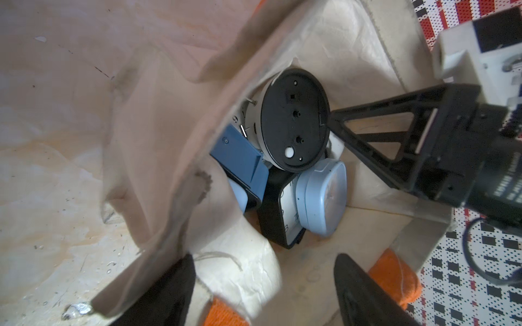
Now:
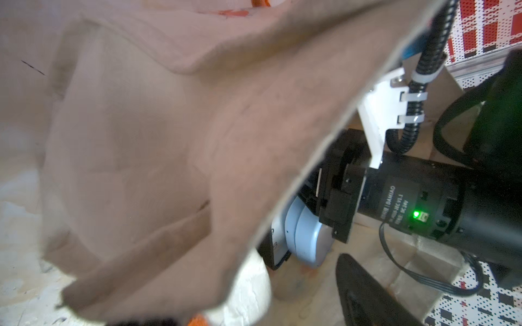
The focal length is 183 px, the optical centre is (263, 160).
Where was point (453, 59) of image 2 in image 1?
hidden
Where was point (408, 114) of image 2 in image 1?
moved
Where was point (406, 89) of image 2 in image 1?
moved
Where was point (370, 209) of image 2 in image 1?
moved
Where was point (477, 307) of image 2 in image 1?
[486, 310]
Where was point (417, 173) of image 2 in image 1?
moved
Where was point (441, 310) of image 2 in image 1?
[449, 312]
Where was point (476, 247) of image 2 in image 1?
moved
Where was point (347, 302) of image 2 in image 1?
on the gripper
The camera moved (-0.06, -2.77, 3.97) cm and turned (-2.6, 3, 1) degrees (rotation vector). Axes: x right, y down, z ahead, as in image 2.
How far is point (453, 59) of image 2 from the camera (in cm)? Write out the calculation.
Match in image 1: hidden, so can't triangulate
Depth ~ 54.6 cm
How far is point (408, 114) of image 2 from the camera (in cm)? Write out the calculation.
Match in image 1: it moved, so can't triangulate
Depth ~ 12.3 cm
